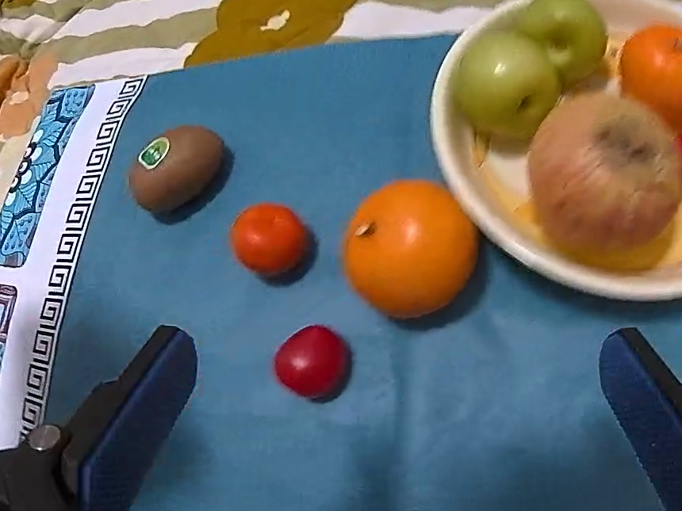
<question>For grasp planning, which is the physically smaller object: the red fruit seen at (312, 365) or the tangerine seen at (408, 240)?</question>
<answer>red fruit</answer>
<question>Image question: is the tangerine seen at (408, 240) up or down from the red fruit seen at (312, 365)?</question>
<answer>up</answer>
